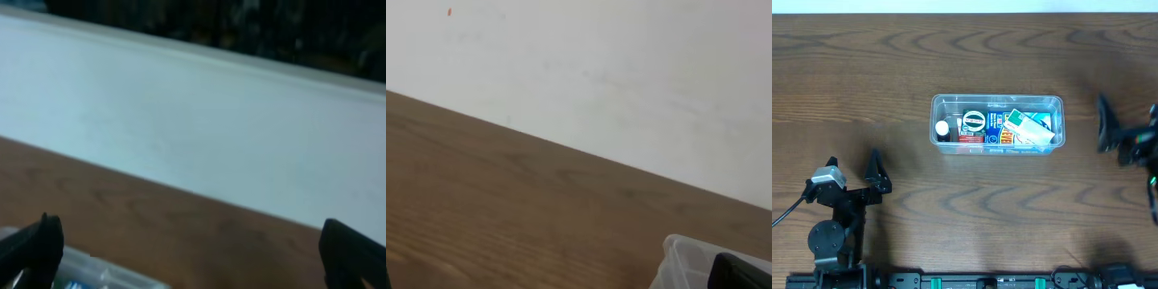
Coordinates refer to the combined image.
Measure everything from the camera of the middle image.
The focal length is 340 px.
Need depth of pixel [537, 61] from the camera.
22.5 in
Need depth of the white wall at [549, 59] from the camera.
22.5 in
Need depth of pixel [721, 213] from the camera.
24.8 in
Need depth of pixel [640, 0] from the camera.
21.2 in
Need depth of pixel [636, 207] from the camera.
21.4 in
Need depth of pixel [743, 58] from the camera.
22.9 in
